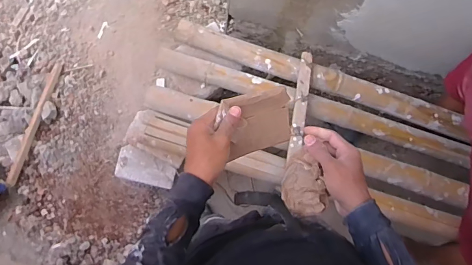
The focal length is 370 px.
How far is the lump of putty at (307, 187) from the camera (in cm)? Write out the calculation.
Edge pixels: (299, 150), (317, 216)
True span ≈ 10.2 cm
Apparent span = √((317 − 299)² + (216 − 150)²) = 68 px
Distance from the camera = focal length × true span ÷ apparent span = 370 × 10.2 ÷ 68 = 55.5 cm
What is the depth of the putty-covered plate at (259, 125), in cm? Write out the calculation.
Edge pixels: (220, 115), (290, 100)
True span ≈ 11.0 cm
Apparent span = √((290 − 220)² + (115 − 100)²) = 72 px
Distance from the camera = focal length × true span ÷ apparent span = 370 × 11.0 ÷ 72 = 56.5 cm
